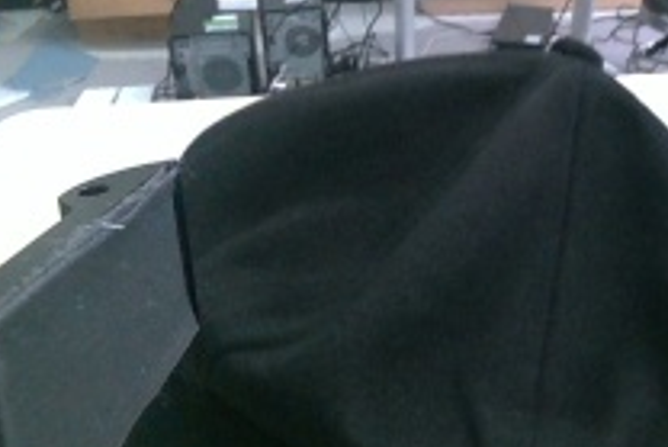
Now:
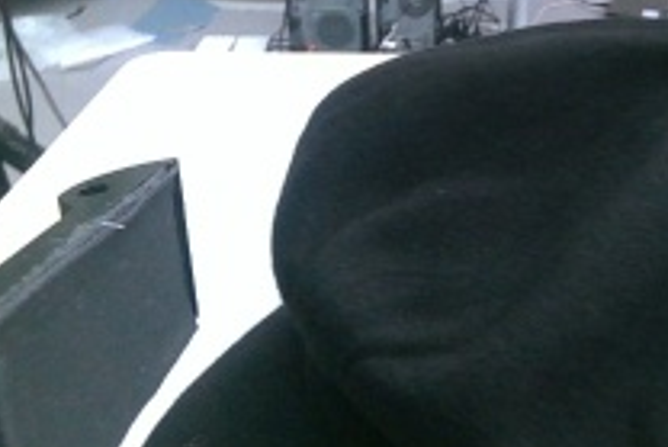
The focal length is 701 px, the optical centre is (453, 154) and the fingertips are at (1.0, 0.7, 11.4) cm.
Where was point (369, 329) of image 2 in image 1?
[230, 331]
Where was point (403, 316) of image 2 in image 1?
[259, 319]
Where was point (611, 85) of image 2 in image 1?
[444, 115]
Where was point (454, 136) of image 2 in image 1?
[310, 170]
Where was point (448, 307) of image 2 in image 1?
[301, 308]
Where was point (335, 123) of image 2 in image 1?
[202, 163]
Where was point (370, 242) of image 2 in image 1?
[232, 262]
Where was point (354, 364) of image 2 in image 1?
[219, 361]
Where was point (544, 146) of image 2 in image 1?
[388, 170]
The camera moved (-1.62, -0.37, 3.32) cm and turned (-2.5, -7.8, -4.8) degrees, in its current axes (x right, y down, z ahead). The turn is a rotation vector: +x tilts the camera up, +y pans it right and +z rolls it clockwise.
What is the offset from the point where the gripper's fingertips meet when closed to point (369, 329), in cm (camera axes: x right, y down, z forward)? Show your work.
In image 1: (230, 331)
Lens distortion: small
Corrected for the turn = (230, 331) rotated by (2.5, 7.8, 4.8) degrees = (321, 279)
Shift in y = 279 - 329 = -50 px
Pixels from centre = 279 - 154 = 125 px
Depth = (focal length * move down - pixels from centre * move ahead) / shift = (701 * (-0.37) - 125 * 3.32) / (-50) = (-259.37 - 415) / (-50) = -674.37 / (-50) = 13.5 cm
Right of the camera = (x - centre x) * depth / focal length = (369 - 453) * 13.5 / 701 = -1.6 cm
Down from the camera = (y - centre y) * depth / focal length = (329 - 154) * 13.5 / 701 = 3.4 cm
Offset = (right, down, depth) - fingertips = (-1.6, 3.4, 13.5) - (1.0, 0.7, 11.4) = (-2.6, 2.7, 2.1) cm
If I closed now, would that point be between the fingertips? no
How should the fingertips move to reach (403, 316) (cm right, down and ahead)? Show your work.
In image 1: (259, 319)
Lens distortion: small
Corrected for the turn = (259, 319) rotated by (2.5, 7.8, 4.8) degrees = (348, 271)
Shift in x = 348 - 403 = -55 px
Pixels from centre = 348 - 453 = -105 px
Depth = (focal length * move right - pixels from centre * move ahead) / shift = (701 * (-1.62) - (-105) * 3.32) / (-55) = (-1135.62 - (-348.6)) / (-55) = -787.02 / (-55) = 14.3 cm
Right of the camera = (x - centre x) * depth / focal length = (403 - 453) * 14.3 / 701 = -1.0 cm
Down from the camera = (y - centre y) * depth / focal length = (316 - 154) * 14.3 / 701 = 3.3 cm
Offset = (right, down, depth) - fingertips = (-1.0, 3.3, 14.3) - (1.0, 0.7, 11.4) = (-2.0, 2.6, 2.9) cm
If I closed now, would that point be between the fingertips? no
